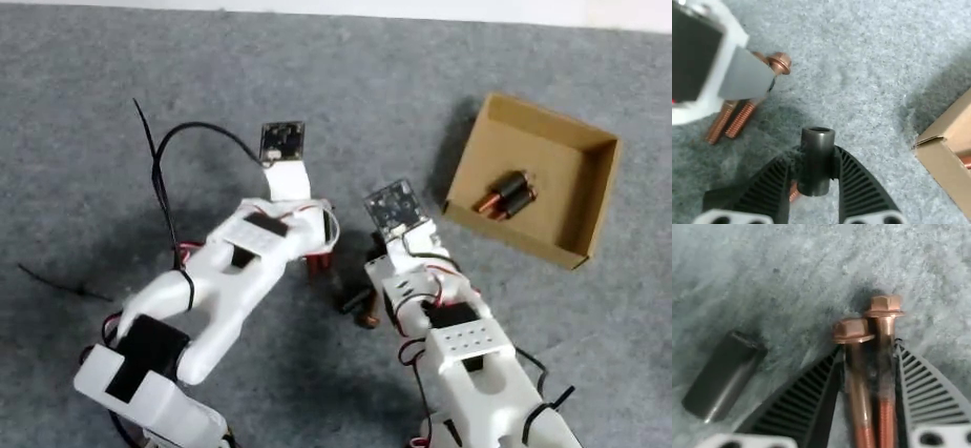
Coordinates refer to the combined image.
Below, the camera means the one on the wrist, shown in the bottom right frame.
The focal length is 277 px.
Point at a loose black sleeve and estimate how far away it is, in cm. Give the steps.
Pixel: (721, 375)
Edges: (706, 364), (744, 389)
Span in the image = sqrt((744 - 706)^2 + (389 - 364)^2) = 45 px
True span ≈ 1.7 cm
Distance from the camera = focal length * true span / span in the image = 277 * 1.7 / 45 = 10.5 cm
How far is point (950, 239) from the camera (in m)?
0.14
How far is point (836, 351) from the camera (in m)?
0.12
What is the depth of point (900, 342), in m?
0.12
